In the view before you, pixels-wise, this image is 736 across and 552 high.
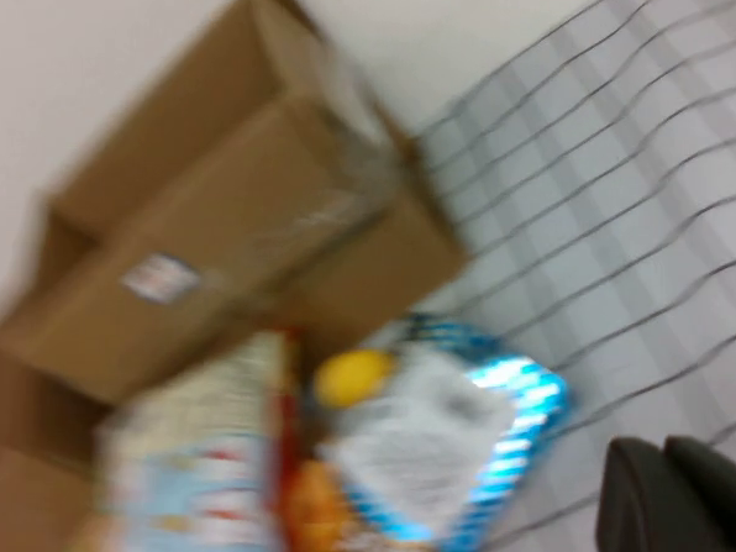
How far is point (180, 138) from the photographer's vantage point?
0.604 m

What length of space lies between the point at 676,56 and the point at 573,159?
9.7 cm

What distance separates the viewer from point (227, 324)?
51.6 cm

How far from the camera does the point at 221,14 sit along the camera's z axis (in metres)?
0.551

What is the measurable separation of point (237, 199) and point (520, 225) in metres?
0.197

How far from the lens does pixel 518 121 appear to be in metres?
0.585

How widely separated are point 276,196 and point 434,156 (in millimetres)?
221

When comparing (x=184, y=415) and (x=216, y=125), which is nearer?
(x=184, y=415)

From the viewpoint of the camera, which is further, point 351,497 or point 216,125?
point 216,125

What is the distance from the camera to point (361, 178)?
17.75 inches

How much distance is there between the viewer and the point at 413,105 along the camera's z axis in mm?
653

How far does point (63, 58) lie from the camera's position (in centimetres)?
58.0

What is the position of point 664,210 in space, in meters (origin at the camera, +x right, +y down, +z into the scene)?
(0.175, -0.039, 0.449)

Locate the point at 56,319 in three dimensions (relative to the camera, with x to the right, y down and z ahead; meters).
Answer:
(-0.203, 0.028, 0.489)

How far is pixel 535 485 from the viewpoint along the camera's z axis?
39.7 centimetres

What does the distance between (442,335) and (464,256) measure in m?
0.080

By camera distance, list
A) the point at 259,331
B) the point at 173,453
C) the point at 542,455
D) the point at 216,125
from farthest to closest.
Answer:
the point at 216,125 > the point at 259,331 > the point at 173,453 > the point at 542,455

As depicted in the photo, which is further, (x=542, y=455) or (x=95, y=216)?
(x=95, y=216)

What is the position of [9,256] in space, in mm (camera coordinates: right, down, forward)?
(-328, -18, 689)

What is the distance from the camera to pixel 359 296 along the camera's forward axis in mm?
525

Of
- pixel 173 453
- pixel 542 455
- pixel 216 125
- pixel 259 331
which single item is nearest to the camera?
pixel 542 455

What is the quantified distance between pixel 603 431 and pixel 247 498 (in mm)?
195

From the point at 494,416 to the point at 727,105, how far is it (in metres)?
0.249
